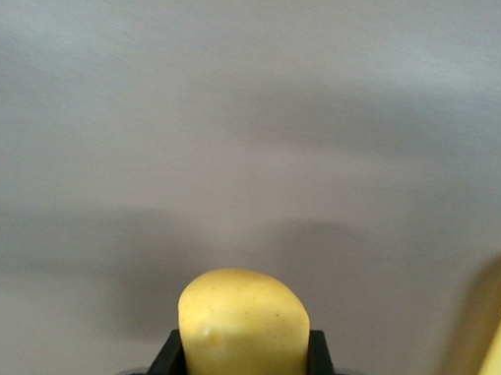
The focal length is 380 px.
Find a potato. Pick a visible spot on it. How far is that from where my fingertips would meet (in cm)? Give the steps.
Where the fingertips would meet: pixel (247, 366), depth ≈ 16.4 cm
Potato: pixel (243, 322), depth ≈ 12.1 cm
Forward = object depth - fingertip depth = 12.1 - 16.4 = -4.3 cm
Right of the fingertips ≈ 0.1 cm
Down from the fingertips ≈ -3.1 cm
Total distance = √(forward² + right² + down²) = √((-4.3)² + 0.1² + (-3.1)²) = 5.3 cm
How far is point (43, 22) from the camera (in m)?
0.18
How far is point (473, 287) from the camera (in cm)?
25.2
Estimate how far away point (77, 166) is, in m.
0.21
